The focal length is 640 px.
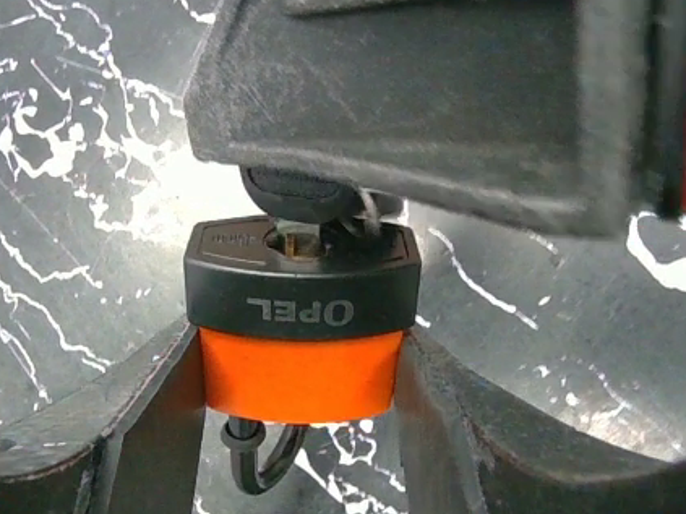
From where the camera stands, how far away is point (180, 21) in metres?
0.279

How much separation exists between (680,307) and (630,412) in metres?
0.043

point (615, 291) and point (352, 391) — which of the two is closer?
point (352, 391)

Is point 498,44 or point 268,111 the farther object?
point 268,111

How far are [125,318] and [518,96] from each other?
8.25 inches

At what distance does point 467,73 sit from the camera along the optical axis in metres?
0.075

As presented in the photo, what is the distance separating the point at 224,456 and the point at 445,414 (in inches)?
6.32

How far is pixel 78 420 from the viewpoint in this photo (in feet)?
0.271

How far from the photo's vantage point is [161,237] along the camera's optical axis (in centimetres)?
25.5

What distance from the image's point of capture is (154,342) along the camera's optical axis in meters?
0.121

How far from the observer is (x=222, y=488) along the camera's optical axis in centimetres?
23.0

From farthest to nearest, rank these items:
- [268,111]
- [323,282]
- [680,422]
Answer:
1. [680,422]
2. [323,282]
3. [268,111]

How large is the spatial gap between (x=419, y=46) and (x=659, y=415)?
19.5cm

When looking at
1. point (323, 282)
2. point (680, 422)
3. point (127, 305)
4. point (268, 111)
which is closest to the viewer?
point (268, 111)

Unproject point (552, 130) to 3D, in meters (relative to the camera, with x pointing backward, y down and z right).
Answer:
(-0.071, -0.014, 0.023)

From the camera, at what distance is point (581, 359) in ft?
0.760

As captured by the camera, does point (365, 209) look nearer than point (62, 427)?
No

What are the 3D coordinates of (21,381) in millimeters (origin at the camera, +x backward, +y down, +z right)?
(-245, 50, -128)

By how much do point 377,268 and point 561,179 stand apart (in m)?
0.062

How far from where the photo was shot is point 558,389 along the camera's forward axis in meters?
0.230

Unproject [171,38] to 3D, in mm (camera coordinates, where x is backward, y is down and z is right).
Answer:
(-278, -97, -77)

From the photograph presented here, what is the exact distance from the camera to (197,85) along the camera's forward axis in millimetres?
106
